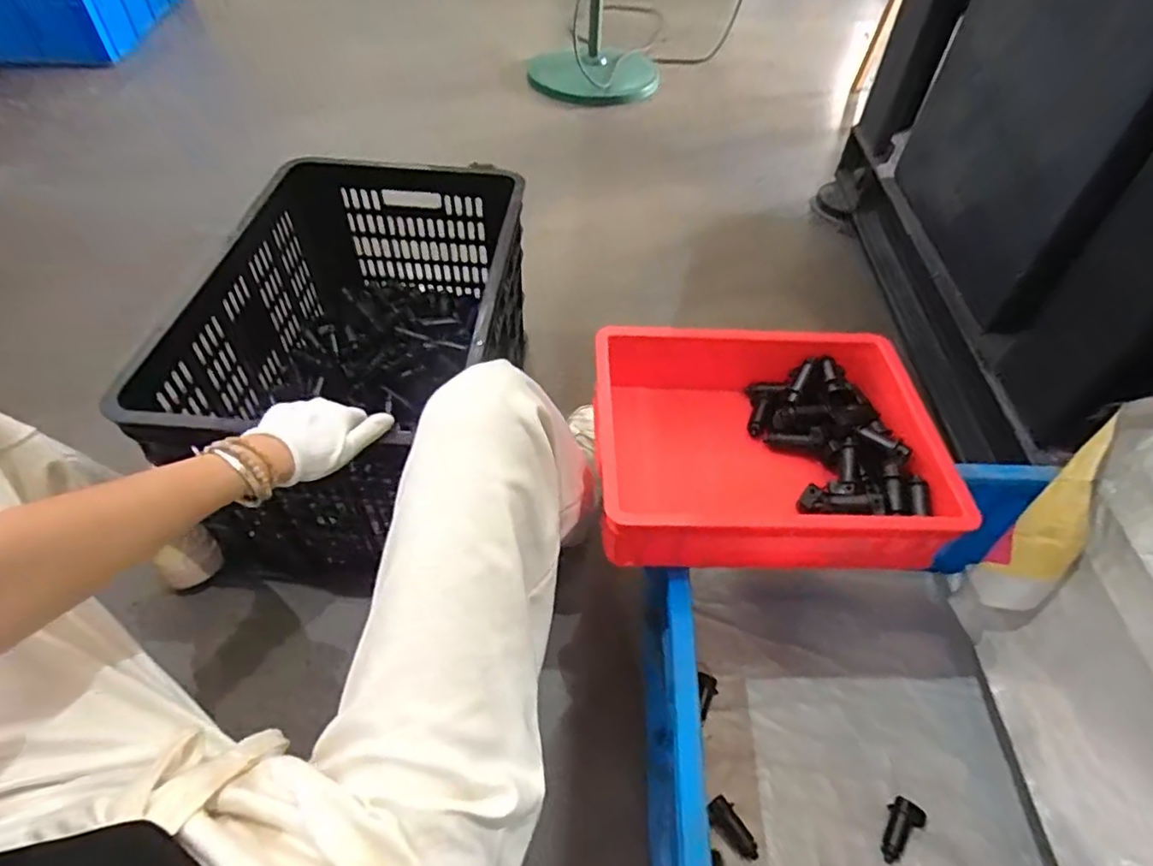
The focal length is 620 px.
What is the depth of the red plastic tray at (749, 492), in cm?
67.0
